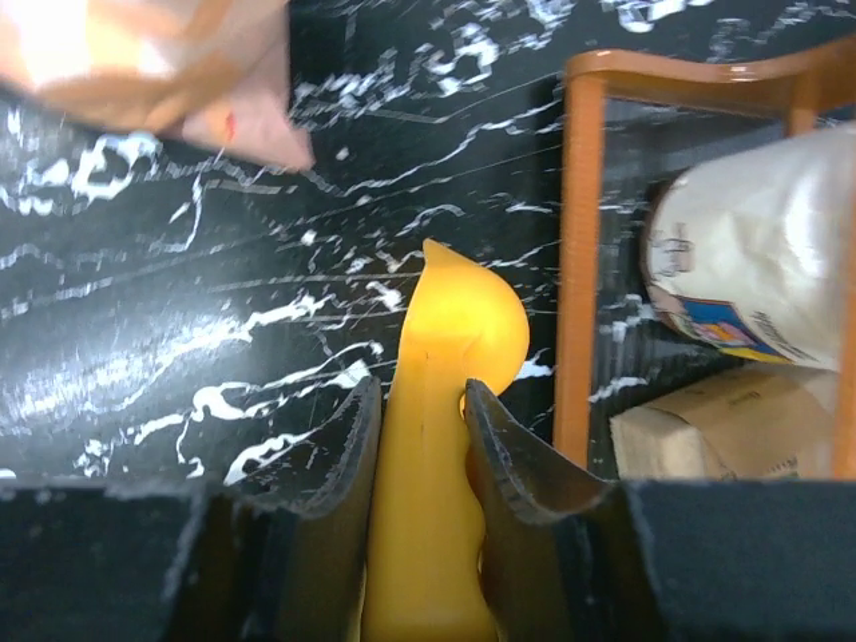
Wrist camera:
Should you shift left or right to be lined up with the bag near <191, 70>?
Left
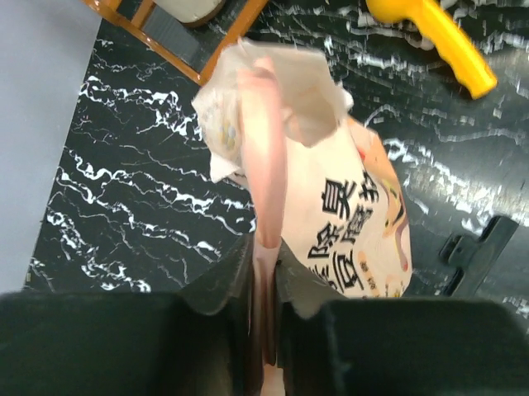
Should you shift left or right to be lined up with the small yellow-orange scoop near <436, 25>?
Right
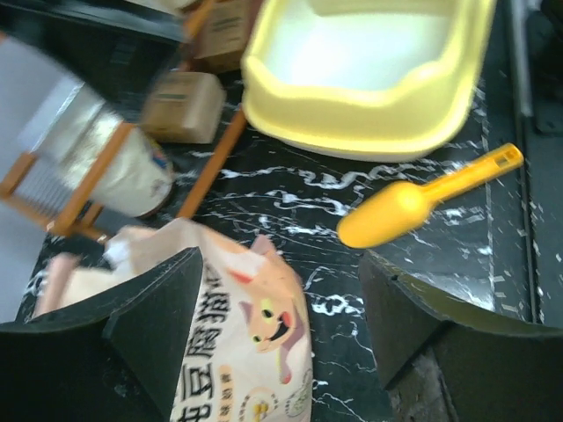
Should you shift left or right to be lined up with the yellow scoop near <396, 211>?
Right
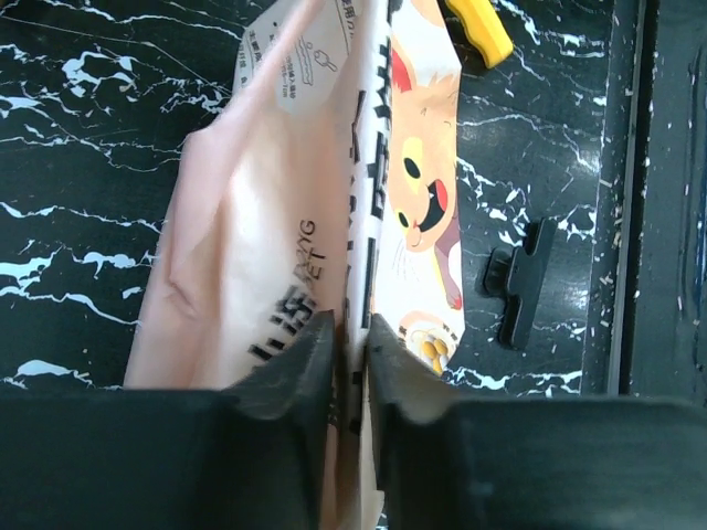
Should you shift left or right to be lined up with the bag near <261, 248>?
Left
